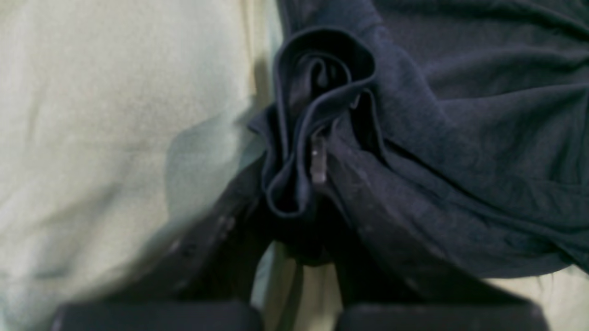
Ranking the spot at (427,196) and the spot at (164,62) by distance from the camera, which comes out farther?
spot at (427,196)
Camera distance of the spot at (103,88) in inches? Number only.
3.8
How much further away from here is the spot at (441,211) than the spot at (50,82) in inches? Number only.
1.6
